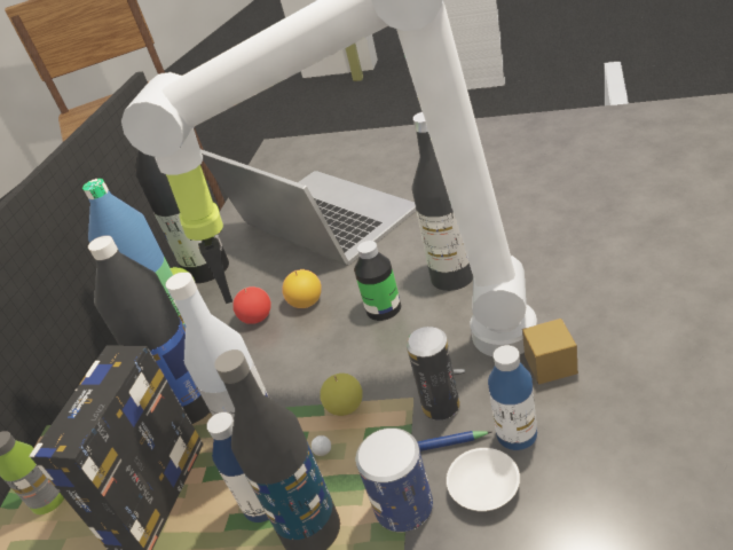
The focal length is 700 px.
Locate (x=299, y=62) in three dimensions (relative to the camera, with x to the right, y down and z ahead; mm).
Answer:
(-75, -240, 796)

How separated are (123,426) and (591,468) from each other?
57.0cm

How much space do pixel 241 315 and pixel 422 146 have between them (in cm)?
41.8

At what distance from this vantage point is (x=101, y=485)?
814mm

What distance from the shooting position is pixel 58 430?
0.815 meters

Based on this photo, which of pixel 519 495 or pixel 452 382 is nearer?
pixel 519 495

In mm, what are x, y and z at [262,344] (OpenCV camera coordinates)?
(-171, 114, 1167)

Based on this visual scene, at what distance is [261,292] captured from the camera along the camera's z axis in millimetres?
1193

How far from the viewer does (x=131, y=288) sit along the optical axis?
0.920 metres

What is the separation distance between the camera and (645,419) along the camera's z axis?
2.910ft

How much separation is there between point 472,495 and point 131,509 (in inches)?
16.34

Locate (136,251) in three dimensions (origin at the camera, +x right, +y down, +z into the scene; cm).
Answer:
(-34.9, -3.6, 108.3)

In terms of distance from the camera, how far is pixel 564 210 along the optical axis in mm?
1273

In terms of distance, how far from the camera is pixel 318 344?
3.728 ft

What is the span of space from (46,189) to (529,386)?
104.4 cm

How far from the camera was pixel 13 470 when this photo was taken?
932 mm

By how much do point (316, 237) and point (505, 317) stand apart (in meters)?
0.427

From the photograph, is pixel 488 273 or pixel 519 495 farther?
pixel 488 273

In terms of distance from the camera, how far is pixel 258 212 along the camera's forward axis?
1.374 metres

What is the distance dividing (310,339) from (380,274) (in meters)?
0.165

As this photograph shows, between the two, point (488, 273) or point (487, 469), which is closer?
point (487, 469)
